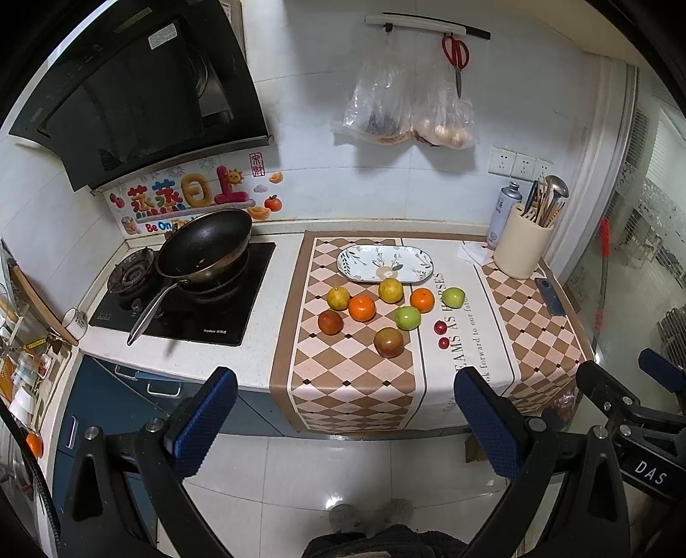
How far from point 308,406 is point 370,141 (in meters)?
0.693

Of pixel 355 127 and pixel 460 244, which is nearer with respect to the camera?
pixel 355 127

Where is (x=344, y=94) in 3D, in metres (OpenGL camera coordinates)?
(-0.002, 0.529, -0.562)

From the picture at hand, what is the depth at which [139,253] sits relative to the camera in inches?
31.31

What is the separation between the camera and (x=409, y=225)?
87.0 centimetres

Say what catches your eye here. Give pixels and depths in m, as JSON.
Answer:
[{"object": "checkered cloth", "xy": [343, 378], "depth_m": 0.532}, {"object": "empty oval patterned plate", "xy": [384, 263], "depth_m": 0.766}, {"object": "black wok", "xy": [206, 242], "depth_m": 0.754}, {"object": "stove", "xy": [185, 300], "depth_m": 0.691}]

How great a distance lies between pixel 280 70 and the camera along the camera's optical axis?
50.0 cm

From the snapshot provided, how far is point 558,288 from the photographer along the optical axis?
0.676 metres

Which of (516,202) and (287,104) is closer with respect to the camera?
(287,104)

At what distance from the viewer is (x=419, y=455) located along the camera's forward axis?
1032mm

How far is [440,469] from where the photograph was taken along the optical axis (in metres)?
0.971

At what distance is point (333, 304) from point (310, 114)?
1.727 feet

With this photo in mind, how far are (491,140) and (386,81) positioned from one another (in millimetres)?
386

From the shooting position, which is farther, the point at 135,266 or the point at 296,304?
the point at 135,266

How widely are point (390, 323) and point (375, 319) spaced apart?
37 millimetres

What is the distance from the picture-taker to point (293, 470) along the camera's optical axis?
100.0cm

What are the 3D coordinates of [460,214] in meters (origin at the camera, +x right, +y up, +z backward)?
(0.406, 0.268, -0.831)

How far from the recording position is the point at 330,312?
59.9 cm
